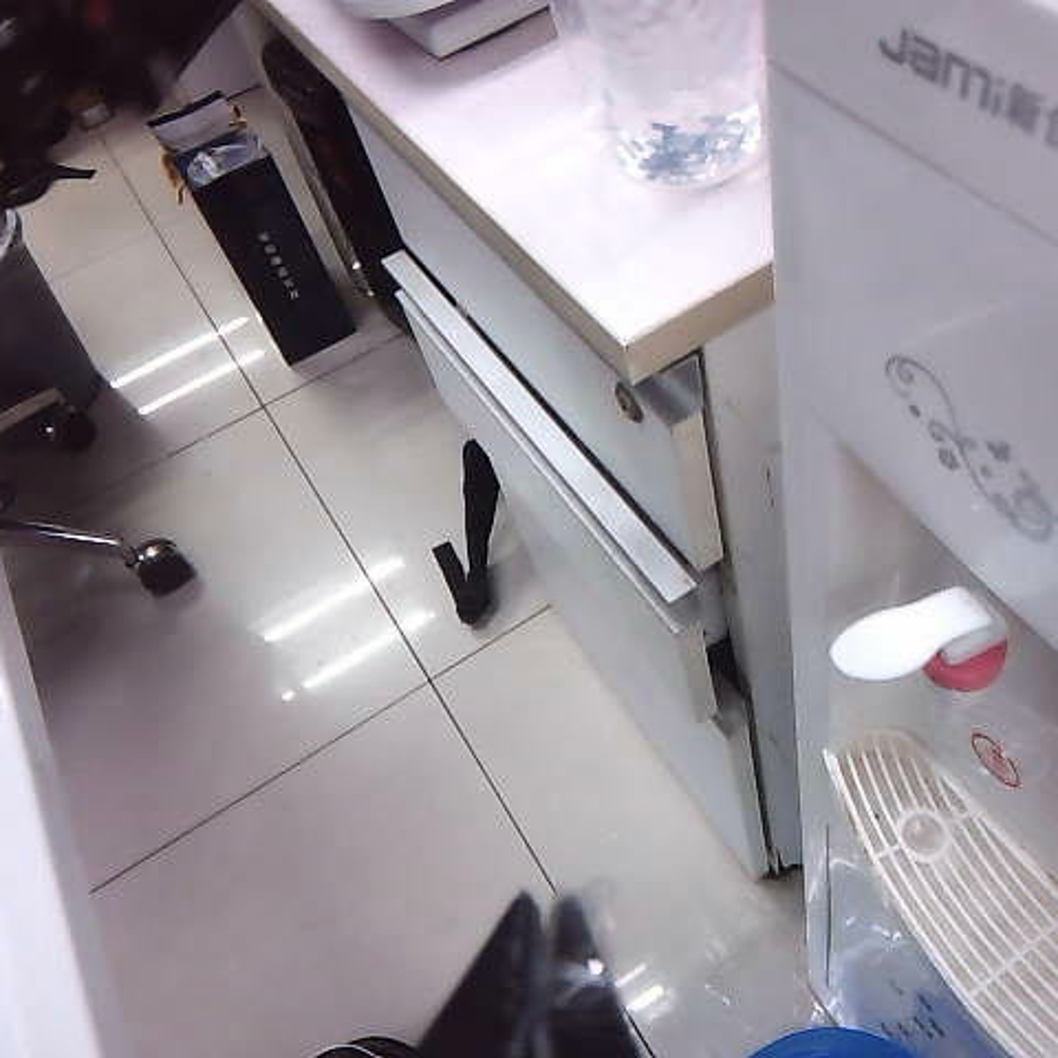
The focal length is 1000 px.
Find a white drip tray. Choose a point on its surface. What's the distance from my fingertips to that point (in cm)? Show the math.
Where the fingertips would meet: pixel (535, 916), depth ≈ 9.6 cm
White drip tray: pixel (1030, 968), depth ≈ 41.5 cm
Ahead = object depth - fingertip depth = 41.5 - 9.6 = 31.9 cm
Right of the fingertips ≈ 17.4 cm
Down from the fingertips ≈ 14.5 cm
Total distance = sqrt(ahead^2 + right^2 + down^2) = sqrt(31.9^2 + 17.4^2 + 14.5^2) = 39.1 cm
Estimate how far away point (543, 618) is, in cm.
126.9
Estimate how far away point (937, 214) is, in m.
0.21
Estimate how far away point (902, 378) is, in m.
0.25
